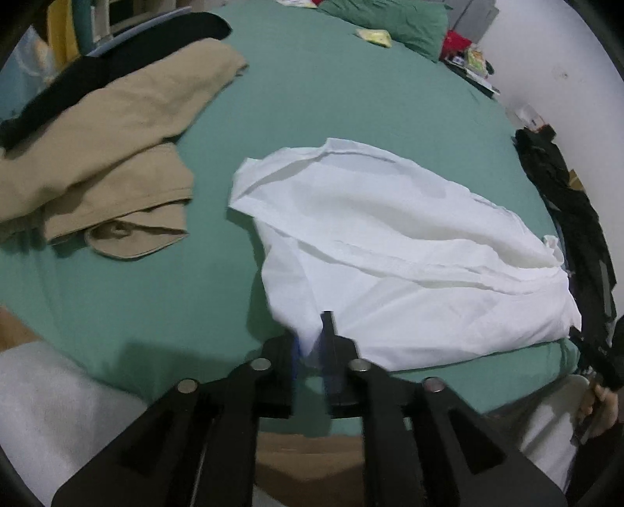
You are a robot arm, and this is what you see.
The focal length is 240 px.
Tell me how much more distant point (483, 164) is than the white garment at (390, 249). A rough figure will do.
17 centimetres
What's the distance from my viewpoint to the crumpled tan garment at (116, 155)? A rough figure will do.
11 centimetres
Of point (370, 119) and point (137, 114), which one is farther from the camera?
Point (370, 119)
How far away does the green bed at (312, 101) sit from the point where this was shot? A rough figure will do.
24 centimetres
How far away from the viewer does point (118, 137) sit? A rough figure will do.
11 centimetres
